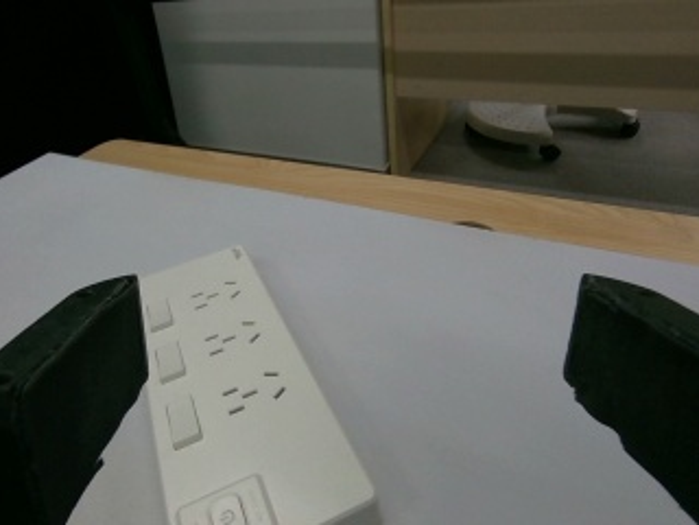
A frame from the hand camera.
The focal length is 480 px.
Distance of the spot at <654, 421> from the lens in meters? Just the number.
0.079
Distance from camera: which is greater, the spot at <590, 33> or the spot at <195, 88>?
spot at <195, 88>
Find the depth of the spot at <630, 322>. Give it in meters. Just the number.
0.082
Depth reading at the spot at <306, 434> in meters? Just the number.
0.221
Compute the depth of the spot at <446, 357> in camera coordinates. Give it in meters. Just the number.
0.283
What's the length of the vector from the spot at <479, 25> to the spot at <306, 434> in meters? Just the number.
1.321
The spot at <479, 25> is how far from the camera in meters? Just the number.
1.277
